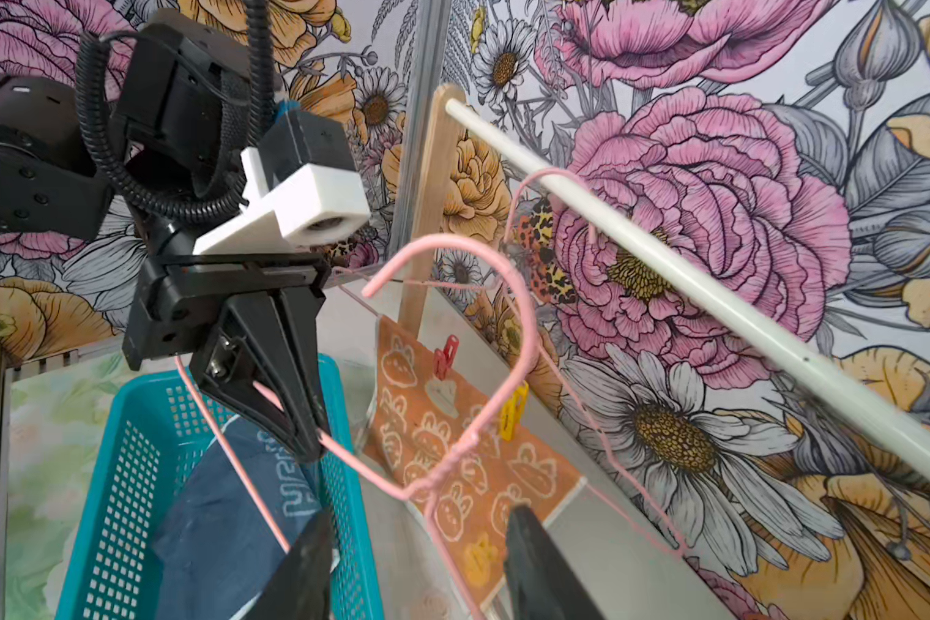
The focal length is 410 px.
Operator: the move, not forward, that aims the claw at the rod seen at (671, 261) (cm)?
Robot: 12.8 cm right / 0.5 cm up.
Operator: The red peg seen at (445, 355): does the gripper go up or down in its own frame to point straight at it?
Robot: Down.
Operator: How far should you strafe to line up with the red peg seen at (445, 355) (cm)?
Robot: 2.1 cm right.
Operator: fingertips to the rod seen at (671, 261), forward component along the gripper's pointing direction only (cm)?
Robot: 13.4 cm.
